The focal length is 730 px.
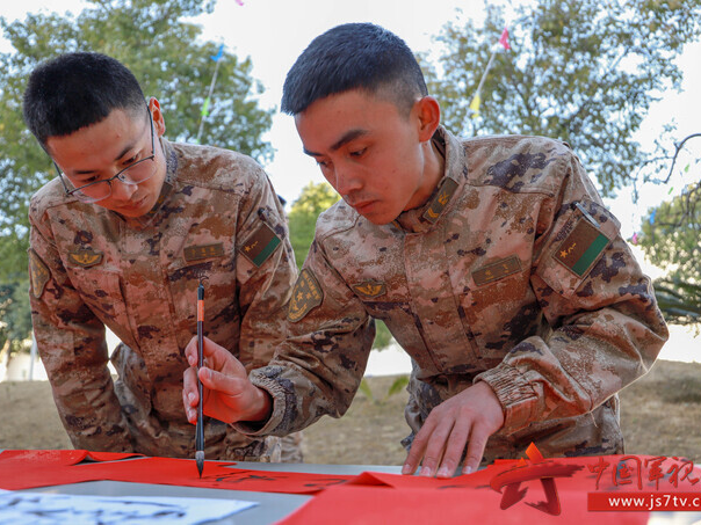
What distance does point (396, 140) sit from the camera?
1.65 m

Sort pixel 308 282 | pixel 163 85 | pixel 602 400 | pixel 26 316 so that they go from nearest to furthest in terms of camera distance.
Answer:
pixel 602 400 < pixel 308 282 < pixel 163 85 < pixel 26 316

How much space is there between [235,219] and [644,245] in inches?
295

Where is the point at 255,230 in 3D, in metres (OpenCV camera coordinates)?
(-0.29, -0.10, 2.24)

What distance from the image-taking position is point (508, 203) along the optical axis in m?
1.79

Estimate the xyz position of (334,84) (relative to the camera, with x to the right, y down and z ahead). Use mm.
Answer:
(-35, -394, 1613)

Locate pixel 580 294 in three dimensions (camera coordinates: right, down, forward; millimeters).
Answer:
(514, 73, 1634)

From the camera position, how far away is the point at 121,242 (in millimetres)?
2311

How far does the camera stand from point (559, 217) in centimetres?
171

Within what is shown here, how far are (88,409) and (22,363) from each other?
20911 mm

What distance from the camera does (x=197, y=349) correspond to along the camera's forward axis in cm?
164

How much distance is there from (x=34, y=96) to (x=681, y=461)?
1876mm

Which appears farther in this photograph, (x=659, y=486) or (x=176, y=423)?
(x=176, y=423)

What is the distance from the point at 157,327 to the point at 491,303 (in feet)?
3.59

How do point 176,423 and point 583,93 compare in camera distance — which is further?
point 583,93

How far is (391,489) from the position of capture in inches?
47.2

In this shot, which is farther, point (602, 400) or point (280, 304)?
point (280, 304)

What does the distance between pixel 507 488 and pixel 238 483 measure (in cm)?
50

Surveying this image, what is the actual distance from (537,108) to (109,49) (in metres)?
5.16

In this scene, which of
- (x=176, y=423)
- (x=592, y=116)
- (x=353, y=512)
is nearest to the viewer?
(x=353, y=512)

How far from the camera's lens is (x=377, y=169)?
1.62 m

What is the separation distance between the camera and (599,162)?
7899mm

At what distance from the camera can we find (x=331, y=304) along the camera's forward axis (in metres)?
1.94
